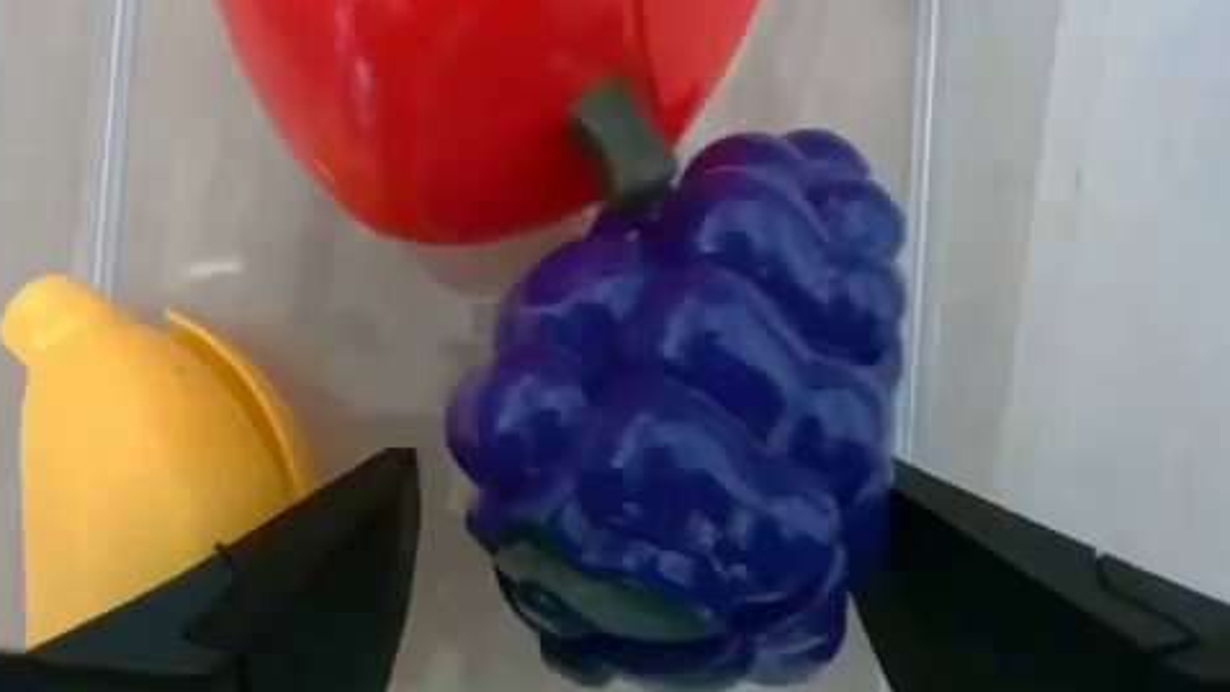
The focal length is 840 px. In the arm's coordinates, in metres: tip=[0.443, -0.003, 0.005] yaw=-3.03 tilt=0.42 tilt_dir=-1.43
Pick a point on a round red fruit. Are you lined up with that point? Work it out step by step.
Round red fruit: at (487, 27)
Where the gripper would land: (626, 482)
Offset right in the image ≈ -0.016 m
Offset up in the image ≈ 0.045 m
Image right, in the arm's axes = (cos(yaw), sin(yaw)) = (cos(-3.03), sin(-3.03)) = (-0.994, -0.111)
Image up, in the arm's axes = (-sin(yaw), cos(yaw)) = (0.111, -0.994)
Move = offset right · image right + offset up · image up = -0.016 · (-0.994, -0.111) + 0.045 · (0.111, -0.994) = (0.021, -0.043) m
Goal = tip + move = (0.443, -0.003) + (0.021, -0.043) = (0.464, -0.046) m
Length of the move = √(0.021² + (-0.043)²) = 0.048 m
Lined up (within 0.02 m)? 0.048 ≥ 0.02, so no
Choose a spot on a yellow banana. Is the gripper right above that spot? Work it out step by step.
Yellow banana: at (140, 464)
Where the gripper would land: (626, 482)
Offset right in the image ≈ -0.055 m
Offset up in the image ≈ 0.003 m
Image right, in the arm's axes = (cos(yaw), sin(yaw)) = (cos(-3.03), sin(-3.03)) = (-0.994, -0.111)
Image up, in the arm's axes = (-sin(yaw), cos(yaw)) = (0.111, -0.994)
Move = offset right · image right + offset up · image up = -0.055 · (-0.994, -0.111) + 0.003 · (0.111, -0.994) = (0.055, 0.003) m
Goal = tip + move = (0.443, -0.003) + (0.055, 0.003) = (0.498, 0.000) m
Length of the move = √(0.055² + 0.003²) = 0.055 m
Lined up (within 0.02 m)? 0.055 ≥ 0.02, so no
